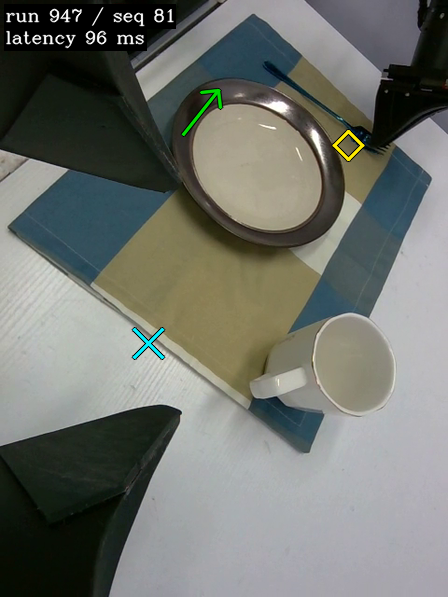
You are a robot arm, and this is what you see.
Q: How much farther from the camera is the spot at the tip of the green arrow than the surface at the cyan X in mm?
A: 82 millimetres
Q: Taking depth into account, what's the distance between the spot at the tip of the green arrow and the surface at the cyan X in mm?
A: 307 millimetres
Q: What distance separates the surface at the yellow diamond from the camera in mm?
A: 524 millimetres
